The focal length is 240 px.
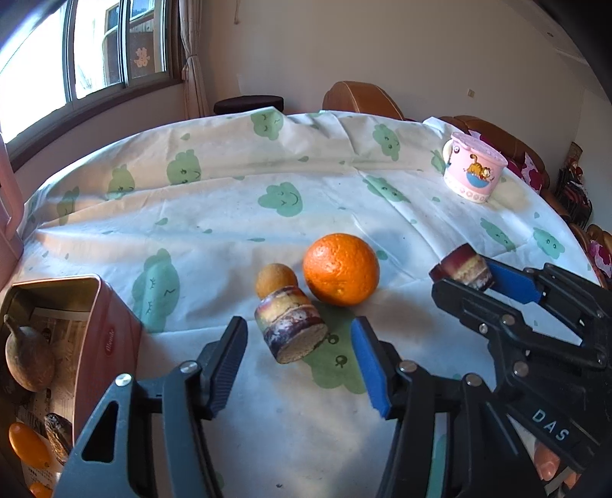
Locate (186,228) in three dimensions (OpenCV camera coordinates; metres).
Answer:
(-0.101, -0.030, 0.192)

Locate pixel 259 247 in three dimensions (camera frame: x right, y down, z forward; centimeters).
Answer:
(-3.0, -1.1, 17.4)

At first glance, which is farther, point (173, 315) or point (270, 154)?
point (270, 154)

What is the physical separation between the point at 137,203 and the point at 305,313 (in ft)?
0.748

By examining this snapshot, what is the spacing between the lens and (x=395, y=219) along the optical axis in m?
0.212

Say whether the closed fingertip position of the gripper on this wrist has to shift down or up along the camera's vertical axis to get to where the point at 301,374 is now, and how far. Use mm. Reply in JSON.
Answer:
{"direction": "down", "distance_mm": 26}

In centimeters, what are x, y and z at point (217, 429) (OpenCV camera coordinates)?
(-4.2, 8.5, 9.2)

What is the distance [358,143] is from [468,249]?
0.784 feet

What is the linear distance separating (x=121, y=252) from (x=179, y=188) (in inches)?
4.10

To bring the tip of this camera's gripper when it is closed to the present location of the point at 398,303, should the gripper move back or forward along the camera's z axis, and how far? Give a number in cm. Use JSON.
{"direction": "forward", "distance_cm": 1.9}

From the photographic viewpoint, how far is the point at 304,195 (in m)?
0.235

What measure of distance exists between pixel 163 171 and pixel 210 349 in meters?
0.242

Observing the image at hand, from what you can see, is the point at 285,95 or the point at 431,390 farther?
the point at 285,95

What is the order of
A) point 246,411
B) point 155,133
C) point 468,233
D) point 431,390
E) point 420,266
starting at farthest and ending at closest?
point 155,133 > point 468,233 > point 420,266 > point 246,411 > point 431,390

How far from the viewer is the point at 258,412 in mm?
101

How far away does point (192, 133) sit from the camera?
0.800 ft

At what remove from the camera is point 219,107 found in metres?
1.501

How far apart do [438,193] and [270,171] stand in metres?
0.225

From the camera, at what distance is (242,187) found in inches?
9.42

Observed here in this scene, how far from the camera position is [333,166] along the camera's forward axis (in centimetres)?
28.1

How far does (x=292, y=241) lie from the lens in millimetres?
185

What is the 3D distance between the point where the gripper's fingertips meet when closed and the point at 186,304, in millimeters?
75

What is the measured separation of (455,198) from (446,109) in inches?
99.54

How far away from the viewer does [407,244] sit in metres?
0.189

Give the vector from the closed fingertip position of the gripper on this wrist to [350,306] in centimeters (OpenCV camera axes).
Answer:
(3.4, -0.6, 1.8)

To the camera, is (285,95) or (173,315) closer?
(173,315)

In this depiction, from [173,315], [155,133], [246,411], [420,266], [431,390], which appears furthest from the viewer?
[155,133]
